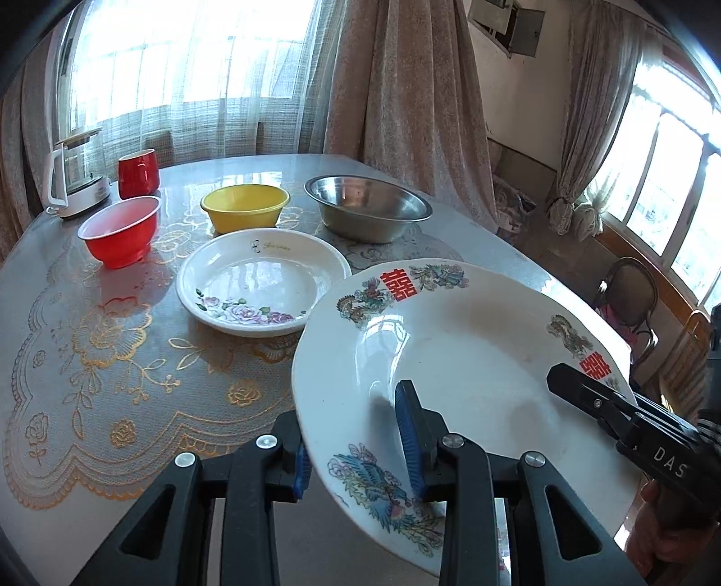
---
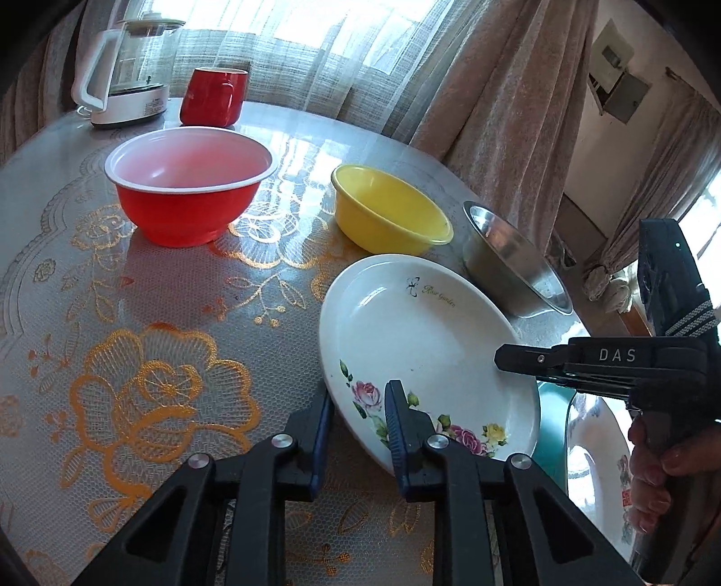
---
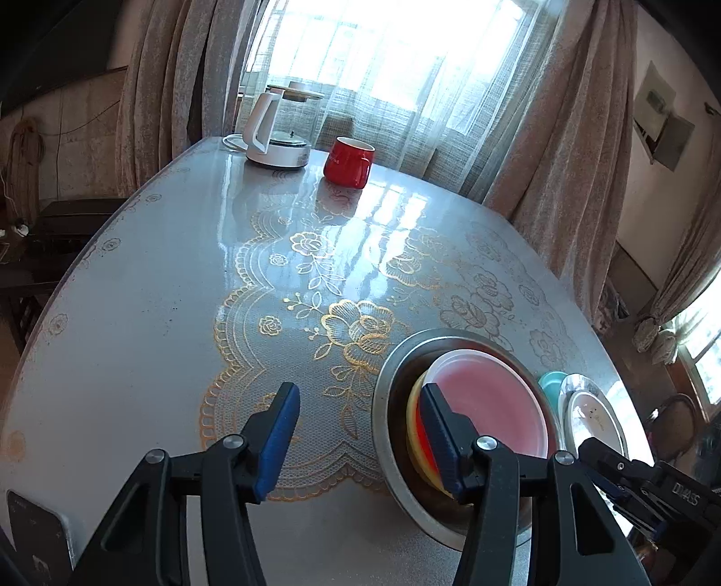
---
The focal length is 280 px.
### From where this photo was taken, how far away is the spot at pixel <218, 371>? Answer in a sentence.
The depth is 18.6 centimeters.

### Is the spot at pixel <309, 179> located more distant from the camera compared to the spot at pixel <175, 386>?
Yes.

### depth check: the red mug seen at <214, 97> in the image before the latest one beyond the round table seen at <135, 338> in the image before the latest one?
Yes.

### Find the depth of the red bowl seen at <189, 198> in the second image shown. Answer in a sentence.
Its depth is about 10.8 centimeters.

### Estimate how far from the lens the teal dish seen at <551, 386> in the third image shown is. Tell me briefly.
28.6 centimeters from the camera.

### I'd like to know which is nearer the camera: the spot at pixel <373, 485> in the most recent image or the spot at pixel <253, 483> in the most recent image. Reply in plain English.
Looks like the spot at pixel <253, 483> in the most recent image.

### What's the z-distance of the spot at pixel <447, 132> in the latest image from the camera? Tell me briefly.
Somewhere near 88.5 centimeters.

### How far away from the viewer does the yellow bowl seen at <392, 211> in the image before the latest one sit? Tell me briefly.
Estimated at 26.6 centimeters.

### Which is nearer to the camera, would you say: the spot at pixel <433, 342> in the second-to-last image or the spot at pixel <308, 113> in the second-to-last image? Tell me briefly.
The spot at pixel <433, 342> in the second-to-last image.

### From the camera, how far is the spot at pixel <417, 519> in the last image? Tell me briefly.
10.8 centimeters.

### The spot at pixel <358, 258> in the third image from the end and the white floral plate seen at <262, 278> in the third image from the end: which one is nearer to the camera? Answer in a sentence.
The nearer one is the white floral plate seen at <262, 278> in the third image from the end.

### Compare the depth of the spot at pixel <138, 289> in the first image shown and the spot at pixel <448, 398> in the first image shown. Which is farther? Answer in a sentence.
The spot at pixel <138, 289> in the first image shown sits farther back.

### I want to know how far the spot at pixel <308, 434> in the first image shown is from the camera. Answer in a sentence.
That's 8.1 centimeters.

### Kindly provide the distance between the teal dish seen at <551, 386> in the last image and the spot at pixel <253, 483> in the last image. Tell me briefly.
Approximately 36.0 centimeters.

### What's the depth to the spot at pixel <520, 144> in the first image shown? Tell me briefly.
163.4 centimeters.

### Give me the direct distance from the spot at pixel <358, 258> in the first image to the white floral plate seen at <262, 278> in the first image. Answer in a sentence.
My estimate is 11.6 centimeters.

